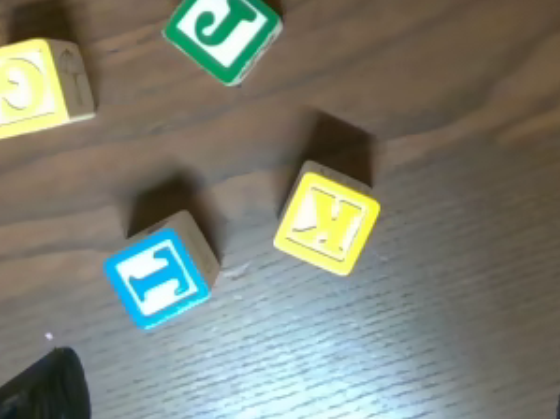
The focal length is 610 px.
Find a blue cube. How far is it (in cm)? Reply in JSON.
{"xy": [163, 281], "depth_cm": 22.0}
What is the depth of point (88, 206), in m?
0.247
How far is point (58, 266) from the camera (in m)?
0.251
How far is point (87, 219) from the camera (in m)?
0.248
